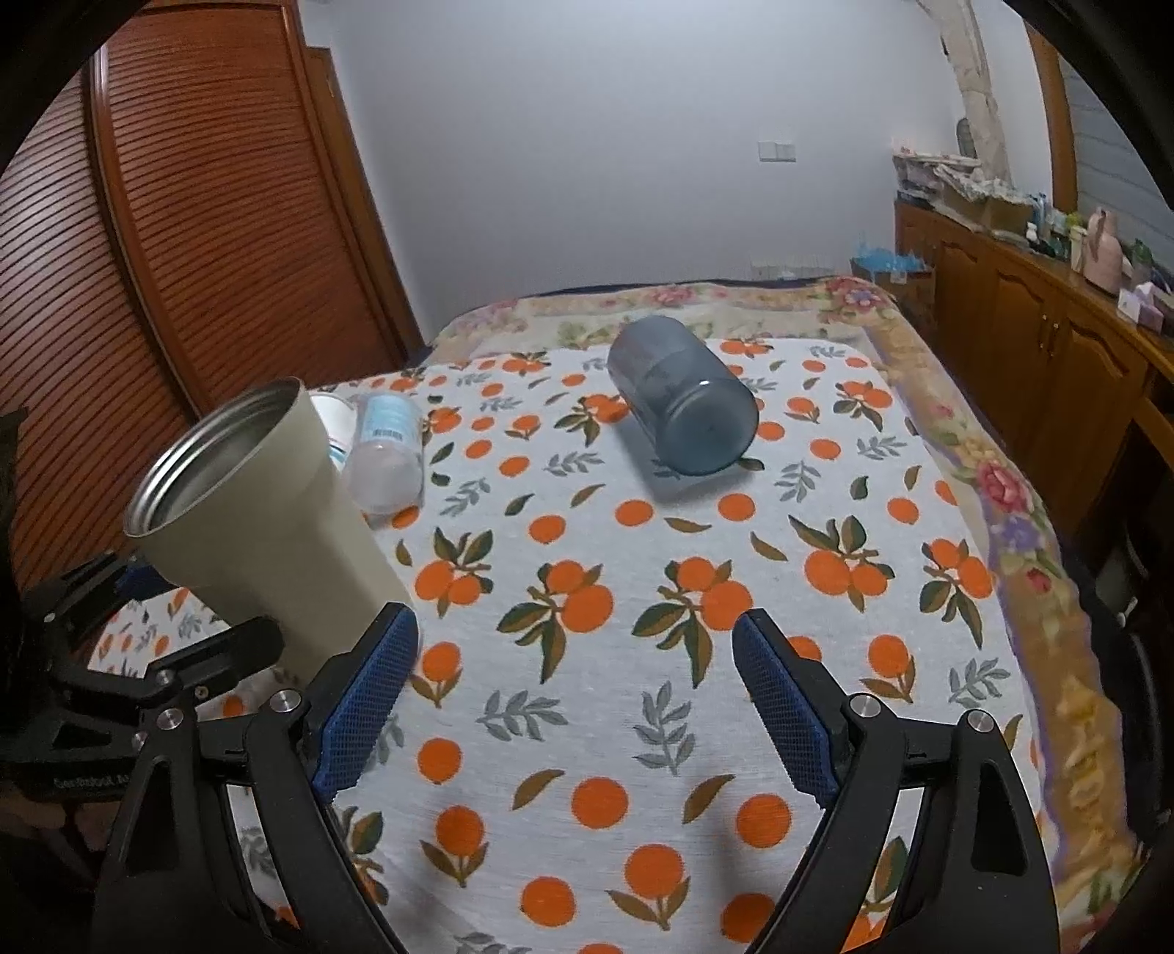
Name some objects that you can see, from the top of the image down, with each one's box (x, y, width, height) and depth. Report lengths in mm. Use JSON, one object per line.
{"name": "clear plastic bottle", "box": [608, 315, 151, 161], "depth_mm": 228}
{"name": "white cup", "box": [310, 393, 47, 78], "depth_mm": 317}
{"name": "clear plastic bottle", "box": [343, 394, 80, 122], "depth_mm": 269}

